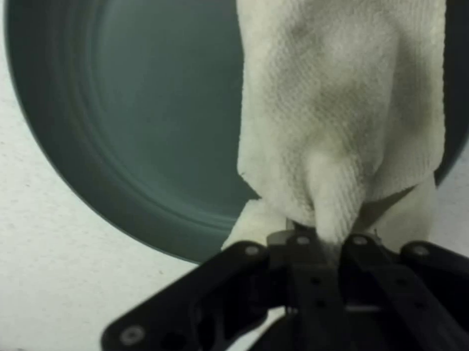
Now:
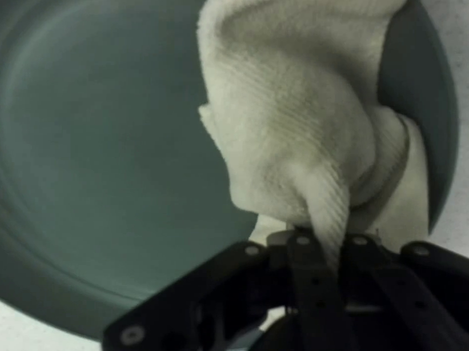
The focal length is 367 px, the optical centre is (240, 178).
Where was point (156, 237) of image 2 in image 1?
[226, 158]
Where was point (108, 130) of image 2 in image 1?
[218, 48]
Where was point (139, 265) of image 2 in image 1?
[202, 183]
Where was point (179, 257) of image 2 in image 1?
[240, 181]
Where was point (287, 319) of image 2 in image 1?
on the gripper
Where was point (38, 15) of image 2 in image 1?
out of view
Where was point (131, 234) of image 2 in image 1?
[206, 151]
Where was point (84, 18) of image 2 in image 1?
out of view
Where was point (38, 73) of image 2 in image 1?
out of view
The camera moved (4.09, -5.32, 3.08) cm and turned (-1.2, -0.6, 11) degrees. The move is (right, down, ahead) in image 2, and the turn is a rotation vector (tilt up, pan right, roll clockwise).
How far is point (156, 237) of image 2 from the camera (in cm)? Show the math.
Match in image 1: (226, 158)
Lens distortion: small
Corrected for the turn = (226, 158) rotated by (1.2, 0.6, -11) degrees = (226, 153)
Disparity in y = 153 − 237 = -84 px
Pixels from centre = 153 − 178 = -25 px
Depth = (focal length × move down − pixels from centre × move ahead) / disparity = (367 × (-5.32) − (-25) × 3.08) / (-84) = (-1952.44 − (-77)) / (-84) = -1875.44 / (-84) = 22.3 cm
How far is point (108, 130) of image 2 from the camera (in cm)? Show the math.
Match in image 1: (218, 48)
Lens distortion: small
Corrected for the turn = (218, 48) rotated by (1.2, 0.6, -11) degrees = (196, 46)
Disparity in x = 196 − 108 = 88 px
Pixels from centre = 196 − 240 = -44 px
Depth = (focal length × move right − pixels from centre × move ahead) / disparity = (367 × 4.09 − (-44) × 3.08) / 88 = (1501.03 − (-135.52)) / 88 = 1636.55 / 88 = 18.6 cm
